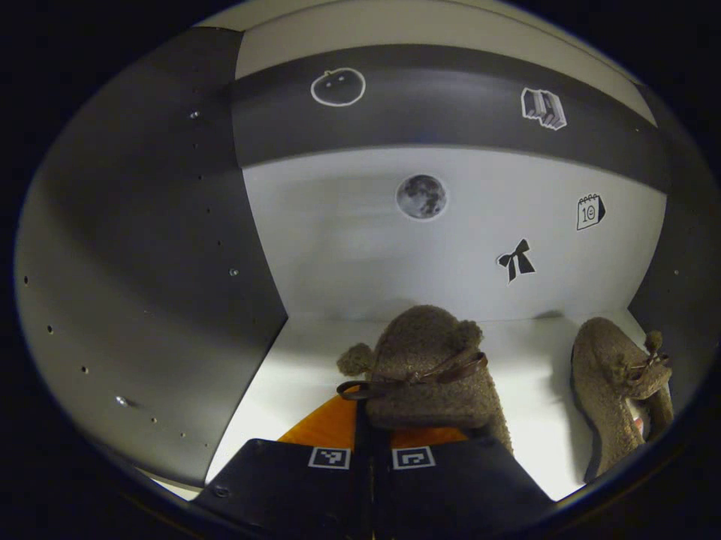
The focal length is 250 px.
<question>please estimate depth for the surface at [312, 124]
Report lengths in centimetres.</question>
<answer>Depth: 15.7 cm.</answer>
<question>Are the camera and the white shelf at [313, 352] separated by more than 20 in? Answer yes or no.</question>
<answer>no</answer>
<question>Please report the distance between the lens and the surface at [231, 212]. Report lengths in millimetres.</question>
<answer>It's roughly 191 mm from the lens.</answer>
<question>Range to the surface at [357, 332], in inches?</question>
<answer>Roughly 10.4 in.</answer>
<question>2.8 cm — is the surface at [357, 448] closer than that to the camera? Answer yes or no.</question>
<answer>no</answer>
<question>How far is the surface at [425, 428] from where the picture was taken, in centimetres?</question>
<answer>The depth is 8.2 cm.</answer>
